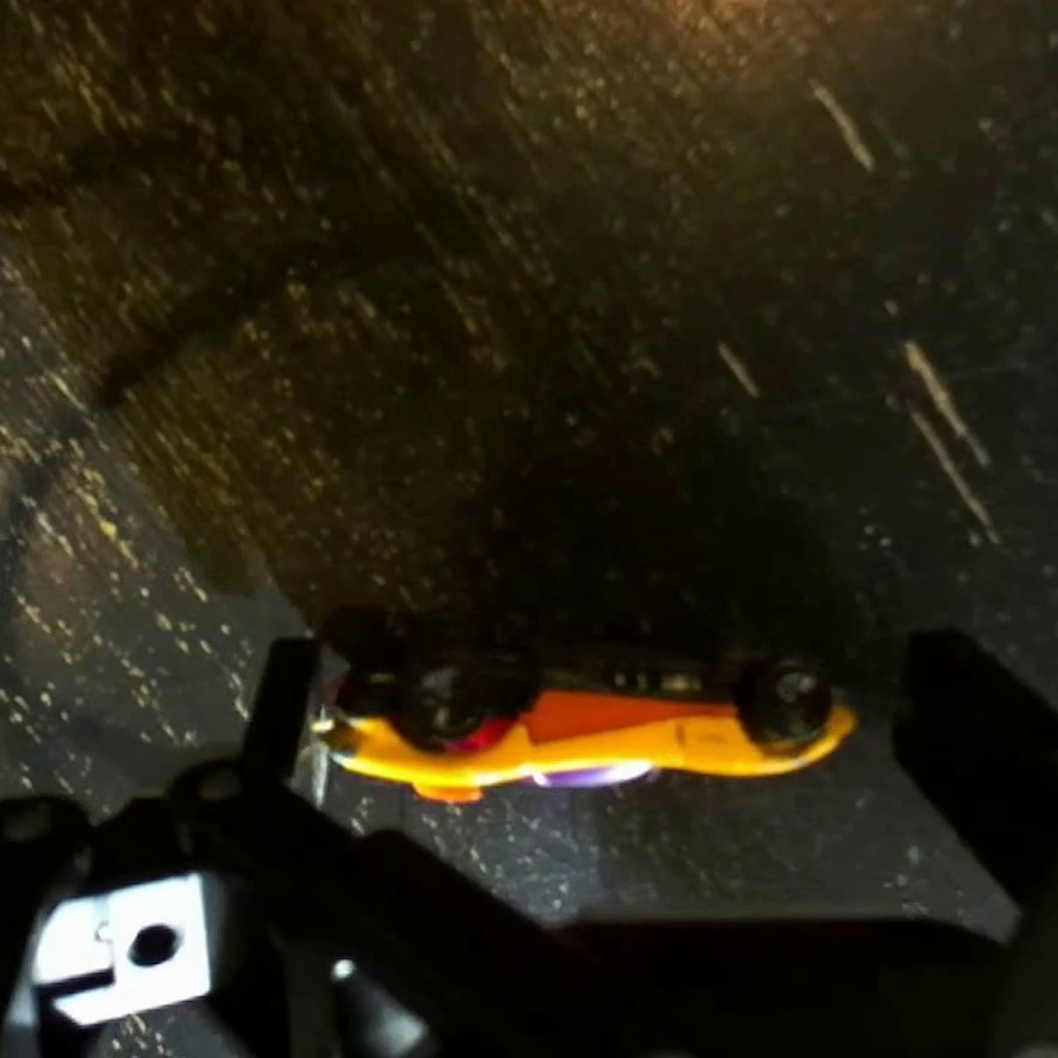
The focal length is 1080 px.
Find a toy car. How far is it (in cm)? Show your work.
Location: (457, 722)
Endpoints: (586, 653), (586, 786)
Size in the image = 786 - 653 = 133 px
Actual size: about 1.8 cm
Depth = focal length * actual size / size in the image = 1080 * 1.8 / 133 = 14.6 cm
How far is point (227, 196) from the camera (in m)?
0.159
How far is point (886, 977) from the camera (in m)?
0.088
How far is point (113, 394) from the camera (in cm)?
16.2
